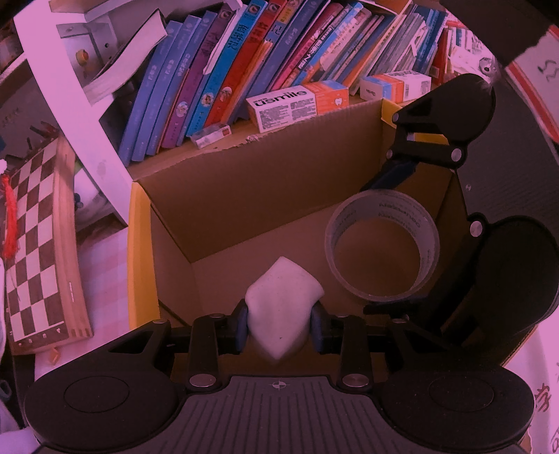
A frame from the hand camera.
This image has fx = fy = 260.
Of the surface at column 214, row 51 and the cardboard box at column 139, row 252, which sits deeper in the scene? The surface at column 214, row 51
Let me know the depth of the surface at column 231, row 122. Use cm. 36.1 centimetres
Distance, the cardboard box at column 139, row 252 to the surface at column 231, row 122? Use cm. 28.7 centimetres
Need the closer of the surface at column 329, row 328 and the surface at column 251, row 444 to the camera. The surface at column 251, row 444
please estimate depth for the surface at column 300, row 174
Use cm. 23.4 centimetres
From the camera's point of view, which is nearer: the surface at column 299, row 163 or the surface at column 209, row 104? The surface at column 299, row 163
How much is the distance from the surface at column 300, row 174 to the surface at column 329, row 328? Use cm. 16.4 centimetres
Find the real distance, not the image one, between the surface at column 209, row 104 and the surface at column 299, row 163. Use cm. 20.8 centimetres
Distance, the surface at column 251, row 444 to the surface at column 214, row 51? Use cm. 38.8 centimetres
